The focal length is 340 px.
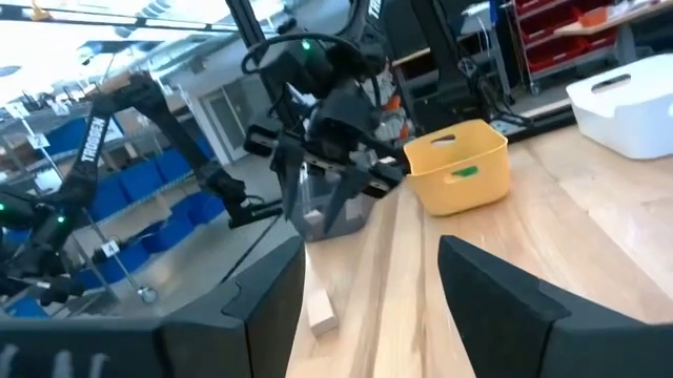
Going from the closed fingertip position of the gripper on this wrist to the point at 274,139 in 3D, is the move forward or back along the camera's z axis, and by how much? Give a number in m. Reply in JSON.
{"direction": "forward", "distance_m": 0.259}

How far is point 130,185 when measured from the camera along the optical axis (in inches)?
126.22

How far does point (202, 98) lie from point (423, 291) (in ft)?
15.620

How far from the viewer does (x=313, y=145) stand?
37.4 centimetres

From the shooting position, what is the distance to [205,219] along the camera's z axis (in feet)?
12.004

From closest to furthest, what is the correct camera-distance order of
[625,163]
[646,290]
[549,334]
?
[549,334], [646,290], [625,163]

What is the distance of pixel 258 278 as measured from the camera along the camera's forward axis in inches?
2.90

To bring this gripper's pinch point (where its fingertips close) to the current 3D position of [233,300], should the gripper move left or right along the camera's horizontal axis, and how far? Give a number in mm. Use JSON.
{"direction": "left", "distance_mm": 30}

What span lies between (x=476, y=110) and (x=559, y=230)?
0.349 meters

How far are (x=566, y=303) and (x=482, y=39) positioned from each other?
431.6 cm

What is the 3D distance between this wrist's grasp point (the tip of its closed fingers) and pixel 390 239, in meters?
0.405

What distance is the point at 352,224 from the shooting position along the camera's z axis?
0.569 meters

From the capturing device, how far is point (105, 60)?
13.075 feet

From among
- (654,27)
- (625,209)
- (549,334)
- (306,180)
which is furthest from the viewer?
(654,27)

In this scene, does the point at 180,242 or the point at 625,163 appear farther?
the point at 180,242

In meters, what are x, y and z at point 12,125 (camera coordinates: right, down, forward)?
(-2.490, -0.510, 2.585)

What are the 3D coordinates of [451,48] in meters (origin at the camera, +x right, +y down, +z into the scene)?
(0.211, -0.262, 0.619)

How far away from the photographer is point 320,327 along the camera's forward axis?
370 mm

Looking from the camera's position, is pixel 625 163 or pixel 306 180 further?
pixel 306 180

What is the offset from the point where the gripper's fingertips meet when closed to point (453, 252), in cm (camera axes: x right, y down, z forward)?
(2.1, -0.2, -1.7)

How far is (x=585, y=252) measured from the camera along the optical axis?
329mm

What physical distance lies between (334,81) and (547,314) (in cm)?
39.5

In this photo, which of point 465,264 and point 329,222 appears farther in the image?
point 329,222

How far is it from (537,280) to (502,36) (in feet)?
14.199

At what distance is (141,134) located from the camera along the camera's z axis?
341.3cm

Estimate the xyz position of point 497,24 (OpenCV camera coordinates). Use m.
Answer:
(1.733, -1.798, 3.621)

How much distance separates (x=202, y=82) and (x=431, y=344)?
191.56 inches
